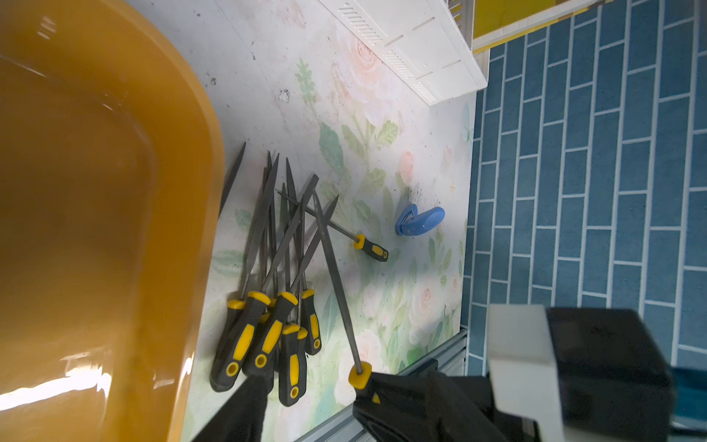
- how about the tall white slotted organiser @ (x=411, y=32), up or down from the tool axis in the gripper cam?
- Up, in the camera frame.
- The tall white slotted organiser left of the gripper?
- No
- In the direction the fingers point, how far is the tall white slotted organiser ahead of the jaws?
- About 28.1 cm along the axis.
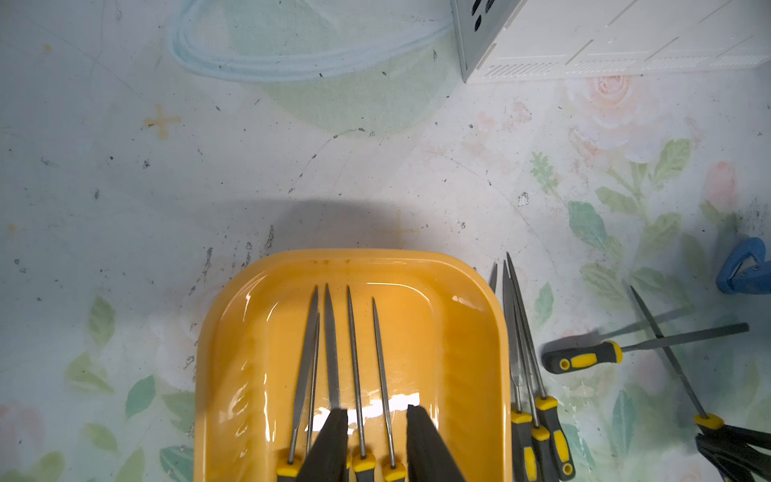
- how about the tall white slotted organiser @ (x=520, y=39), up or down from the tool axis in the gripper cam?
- Up, in the camera frame.
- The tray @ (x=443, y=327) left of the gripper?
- No
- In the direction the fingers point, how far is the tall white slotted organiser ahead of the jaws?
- About 17.2 cm along the axis.
